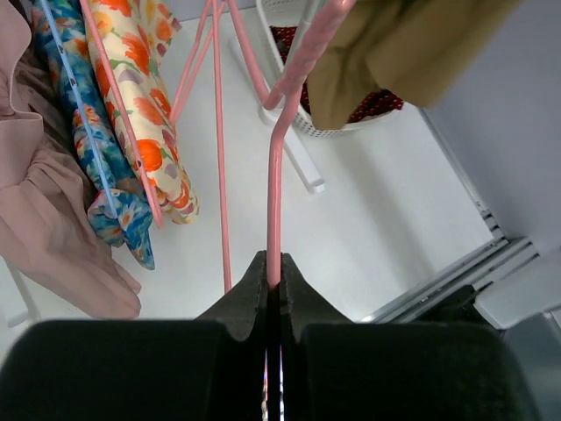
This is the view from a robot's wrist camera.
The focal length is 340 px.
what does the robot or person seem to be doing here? it looks like they're handling clothes hangers, probably to hang up or put away clothes.
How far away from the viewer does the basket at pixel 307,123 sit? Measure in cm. 66 centimetres
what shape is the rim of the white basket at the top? it's rounded, with a curved edge.
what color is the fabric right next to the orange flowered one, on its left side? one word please blue
